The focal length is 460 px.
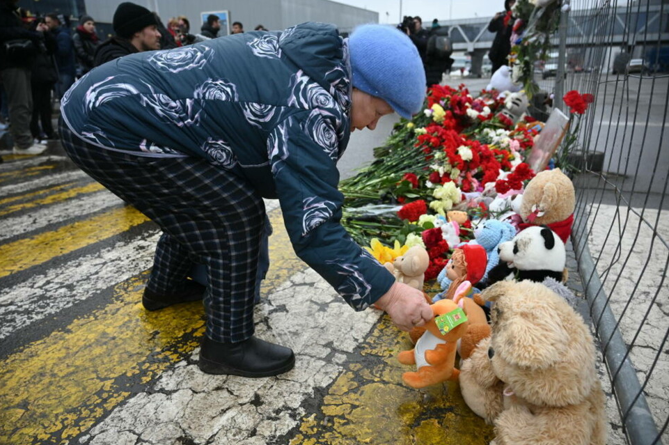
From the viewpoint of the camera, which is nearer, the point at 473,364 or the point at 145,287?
the point at 473,364

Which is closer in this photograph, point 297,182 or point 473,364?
point 297,182

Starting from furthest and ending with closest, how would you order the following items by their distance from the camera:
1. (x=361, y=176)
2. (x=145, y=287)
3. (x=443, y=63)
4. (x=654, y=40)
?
1. (x=443, y=63)
2. (x=361, y=176)
3. (x=145, y=287)
4. (x=654, y=40)

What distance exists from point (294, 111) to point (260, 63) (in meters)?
0.23

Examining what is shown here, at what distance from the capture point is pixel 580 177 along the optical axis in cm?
372

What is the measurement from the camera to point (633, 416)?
1.42 m

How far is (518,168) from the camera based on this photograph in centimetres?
302

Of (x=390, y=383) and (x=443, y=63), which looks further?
(x=443, y=63)

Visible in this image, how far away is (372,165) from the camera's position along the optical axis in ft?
14.5

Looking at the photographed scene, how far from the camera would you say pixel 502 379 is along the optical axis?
1.44 meters

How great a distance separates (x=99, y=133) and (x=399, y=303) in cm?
112

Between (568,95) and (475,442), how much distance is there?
8.15 feet

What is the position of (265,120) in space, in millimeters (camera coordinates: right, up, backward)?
(-214, 317, -1430)

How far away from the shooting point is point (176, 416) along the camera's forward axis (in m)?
1.68

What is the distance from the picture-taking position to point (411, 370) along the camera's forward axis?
74.8 inches

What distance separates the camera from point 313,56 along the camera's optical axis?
1.43m

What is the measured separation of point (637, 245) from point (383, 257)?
6.52 feet

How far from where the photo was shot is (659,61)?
1.83 metres

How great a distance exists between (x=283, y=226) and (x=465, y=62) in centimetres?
4567

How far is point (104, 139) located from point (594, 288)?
2.19 meters

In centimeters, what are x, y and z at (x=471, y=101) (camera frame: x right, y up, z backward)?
(151, 134, -511)

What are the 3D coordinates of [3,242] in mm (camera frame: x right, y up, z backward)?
(-2407, -147, -3334)

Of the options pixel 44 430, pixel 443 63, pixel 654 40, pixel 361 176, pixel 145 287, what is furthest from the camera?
pixel 443 63
